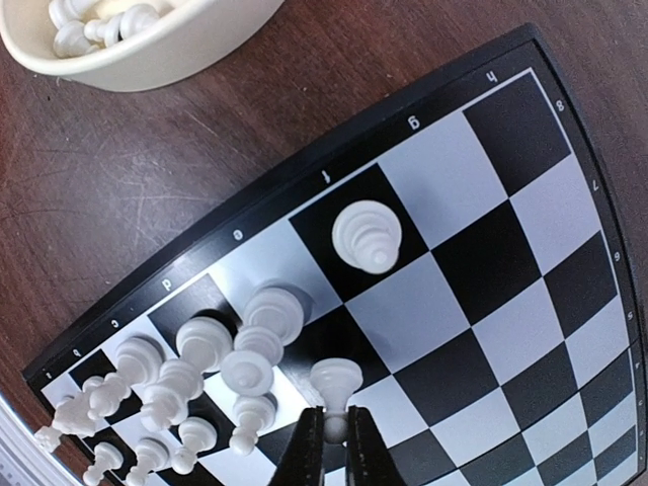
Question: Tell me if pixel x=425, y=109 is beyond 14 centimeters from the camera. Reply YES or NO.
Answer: NO

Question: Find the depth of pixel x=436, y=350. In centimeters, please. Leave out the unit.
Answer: 10.9

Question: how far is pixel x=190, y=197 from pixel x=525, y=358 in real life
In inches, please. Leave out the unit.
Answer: 5.5

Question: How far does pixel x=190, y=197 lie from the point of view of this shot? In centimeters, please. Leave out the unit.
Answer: 11.8

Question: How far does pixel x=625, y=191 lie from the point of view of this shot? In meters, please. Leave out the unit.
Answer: 0.113

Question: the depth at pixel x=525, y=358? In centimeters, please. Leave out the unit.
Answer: 11.0

